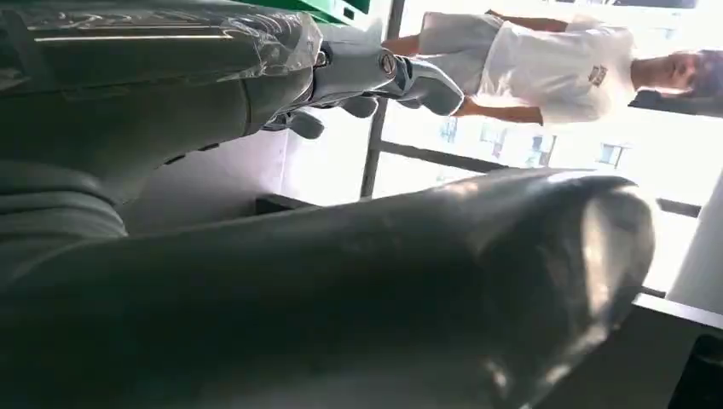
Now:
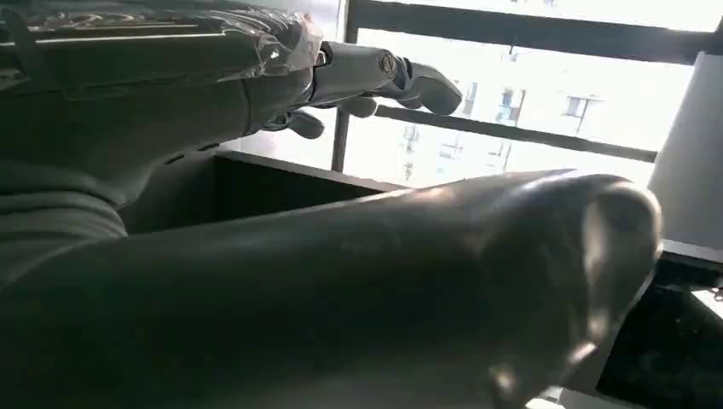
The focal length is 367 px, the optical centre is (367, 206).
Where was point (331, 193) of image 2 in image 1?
hidden
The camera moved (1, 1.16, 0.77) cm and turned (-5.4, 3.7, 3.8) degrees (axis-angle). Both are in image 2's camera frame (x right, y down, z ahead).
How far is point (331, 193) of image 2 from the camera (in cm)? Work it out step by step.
Same point in image 1: hidden, so can't triangulate
Estimated depth ~ 31.1 cm
